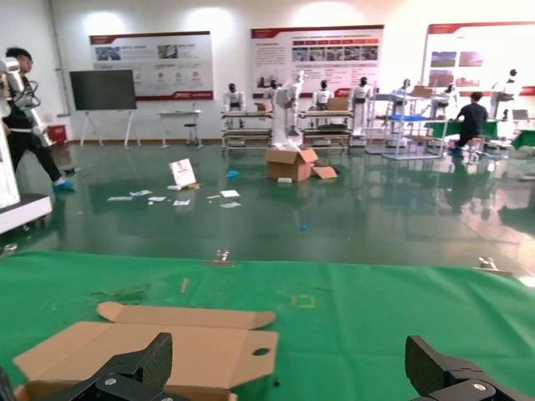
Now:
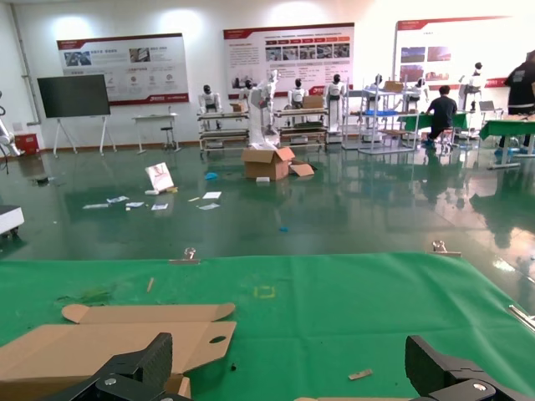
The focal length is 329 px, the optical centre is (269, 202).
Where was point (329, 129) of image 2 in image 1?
[353, 133]
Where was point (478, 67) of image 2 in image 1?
[513, 74]
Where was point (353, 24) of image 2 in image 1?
[382, 26]
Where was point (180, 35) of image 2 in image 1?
[208, 33]
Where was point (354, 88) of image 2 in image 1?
[381, 92]
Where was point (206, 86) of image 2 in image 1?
[231, 84]
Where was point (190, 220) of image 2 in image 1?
[210, 218]
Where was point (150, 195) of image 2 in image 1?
[172, 191]
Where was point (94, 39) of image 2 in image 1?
[124, 35]
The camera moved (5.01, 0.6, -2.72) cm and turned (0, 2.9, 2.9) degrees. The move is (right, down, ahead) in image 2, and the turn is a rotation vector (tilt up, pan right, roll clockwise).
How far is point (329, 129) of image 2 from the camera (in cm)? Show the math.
Same point in image 1: (353, 133)
Lens distortion: small
Without the rotation = (353, 133) rotated by (0, -2.9, -2.9) degrees = (332, 130)
Parallax in x = 332 - 329 = 3 px, too small to triangulate
Estimated depth ~ 707.6 cm
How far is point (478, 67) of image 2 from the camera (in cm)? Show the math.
Same point in image 1: (513, 74)
Lens distortion: small
Without the rotation = (513, 74) rotated by (0, -2.9, -2.9) degrees = (482, 67)
Parallax in x = 482 - 478 = 4 px, too small to triangulate
Estimated depth ~ 633.8 cm
